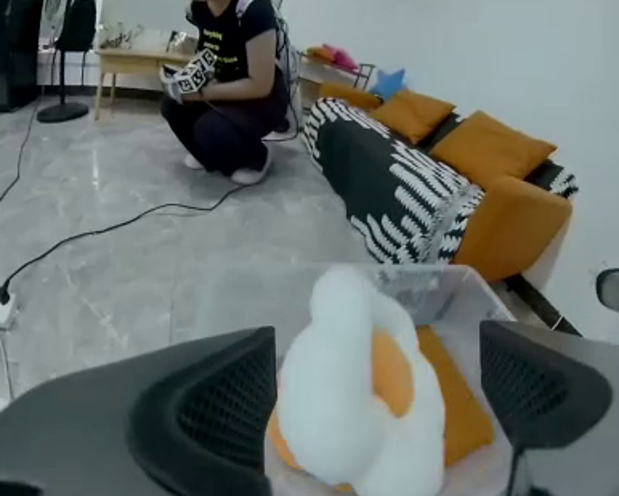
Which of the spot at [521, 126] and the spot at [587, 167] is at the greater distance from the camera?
The spot at [521, 126].

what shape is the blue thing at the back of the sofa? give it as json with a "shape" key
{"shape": "star"}

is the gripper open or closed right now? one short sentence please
the gripper is open, with a gap between its two jaws.

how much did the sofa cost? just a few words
can't tell from a photo

